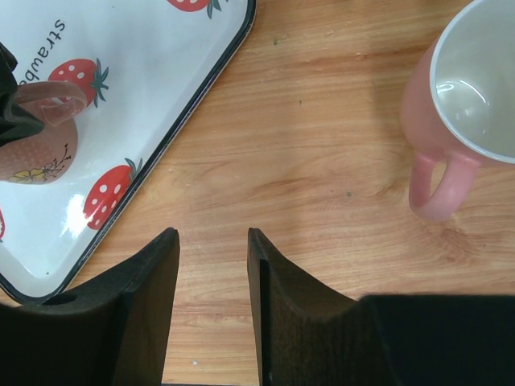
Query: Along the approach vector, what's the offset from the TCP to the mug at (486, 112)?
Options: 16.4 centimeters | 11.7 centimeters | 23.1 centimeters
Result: 11.7 centimeters
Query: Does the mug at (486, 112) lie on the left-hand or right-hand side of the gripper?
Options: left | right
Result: right
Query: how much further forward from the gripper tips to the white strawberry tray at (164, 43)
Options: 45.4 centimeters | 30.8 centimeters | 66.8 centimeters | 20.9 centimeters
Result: 20.9 centimeters
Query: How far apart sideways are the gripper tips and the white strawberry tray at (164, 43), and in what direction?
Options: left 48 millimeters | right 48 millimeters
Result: left 48 millimeters
